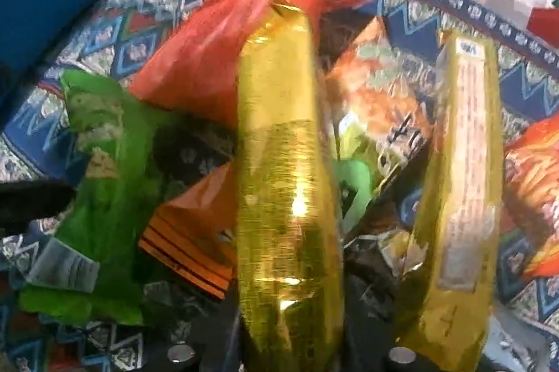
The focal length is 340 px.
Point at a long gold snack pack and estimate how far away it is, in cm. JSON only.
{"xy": [289, 205], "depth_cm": 9.8}
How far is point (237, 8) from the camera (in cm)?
15.8
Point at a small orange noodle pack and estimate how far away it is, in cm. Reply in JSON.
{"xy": [550, 195], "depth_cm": 14.4}
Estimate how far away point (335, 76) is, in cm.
14.7
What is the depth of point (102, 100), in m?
0.139
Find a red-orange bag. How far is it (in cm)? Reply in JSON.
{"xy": [190, 73], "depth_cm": 16.6}
